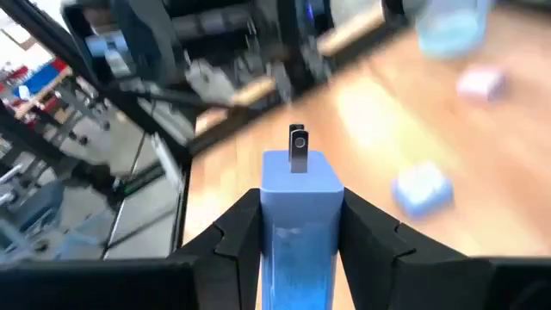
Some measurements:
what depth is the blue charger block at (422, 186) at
That's 33.2 centimeters.
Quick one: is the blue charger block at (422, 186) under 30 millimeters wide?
no
